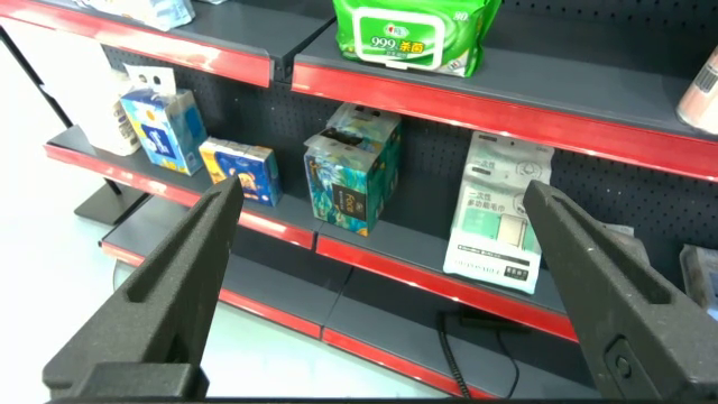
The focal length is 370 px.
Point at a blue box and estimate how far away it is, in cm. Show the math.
Location: (232, 158)
Edge pixels: (204, 162), (279, 179)
Apparent size = sqrt((279 - 204)**2 + (179 - 162)**2) = 77 px
Real size ~ 15.6 cm
Distance = focal length * real size / apparent size = 370 * 15.6 / 77 = 75.0 cm
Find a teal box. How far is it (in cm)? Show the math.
Location: (163, 116)
Edge pixels: (153, 90), (193, 173)
Apparent size = sqrt((193 - 153)**2 + (173 - 90)**2) = 92 px
Real size ~ 19.3 cm
Distance = focal length * real size / apparent size = 370 * 19.3 / 92 = 77.6 cm
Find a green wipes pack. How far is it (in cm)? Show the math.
Location: (405, 34)
Edge pixels: (337, 38), (482, 38)
Apparent size = 482 - 337 = 145 px
Real size ~ 18.1 cm
Distance = focal length * real size / apparent size = 370 * 18.1 / 145 = 46.2 cm
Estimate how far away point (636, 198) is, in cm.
73.0
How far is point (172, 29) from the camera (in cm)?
54.7
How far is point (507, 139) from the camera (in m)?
0.730
